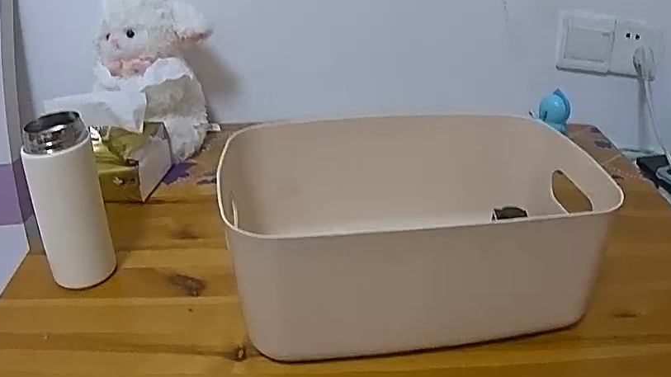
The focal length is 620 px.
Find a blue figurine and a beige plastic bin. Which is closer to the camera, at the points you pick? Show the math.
Blue figurine: pixel (550, 106), depth: about 80.6 cm
Beige plastic bin: pixel (366, 239), depth: about 37.7 cm
Comparison: 37.7 < 80.6
Answer: beige plastic bin
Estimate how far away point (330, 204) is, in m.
0.577
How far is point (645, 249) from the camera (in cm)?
59.7
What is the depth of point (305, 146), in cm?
54.2
